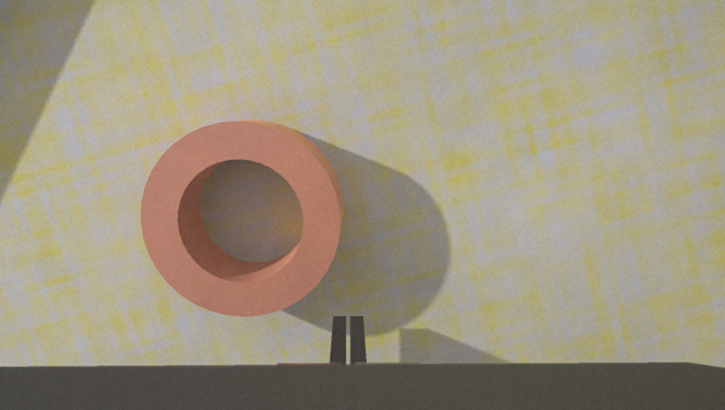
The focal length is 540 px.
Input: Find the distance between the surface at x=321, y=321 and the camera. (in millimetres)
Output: ~163 millimeters.
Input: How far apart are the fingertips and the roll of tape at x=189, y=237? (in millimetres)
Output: ~51 millimeters.
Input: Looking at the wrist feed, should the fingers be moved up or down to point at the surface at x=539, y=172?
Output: Up.
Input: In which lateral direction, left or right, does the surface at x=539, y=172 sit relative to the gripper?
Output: Right.
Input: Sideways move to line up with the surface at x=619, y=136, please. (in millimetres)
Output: Right: 76 millimeters.
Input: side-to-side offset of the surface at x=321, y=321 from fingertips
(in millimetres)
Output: Left: 8 millimeters.
